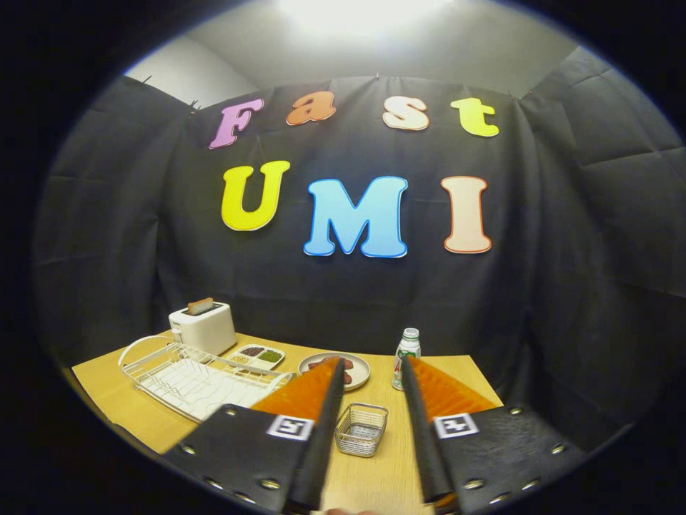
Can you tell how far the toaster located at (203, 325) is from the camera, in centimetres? 57.4 centimetres
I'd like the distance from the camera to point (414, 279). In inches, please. 28.1 inches
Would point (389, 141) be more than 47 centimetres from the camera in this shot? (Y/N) Y
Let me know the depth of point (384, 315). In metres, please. 0.732 metres
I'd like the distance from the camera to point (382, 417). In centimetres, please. 36.3 centimetres
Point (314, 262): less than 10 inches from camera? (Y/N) N
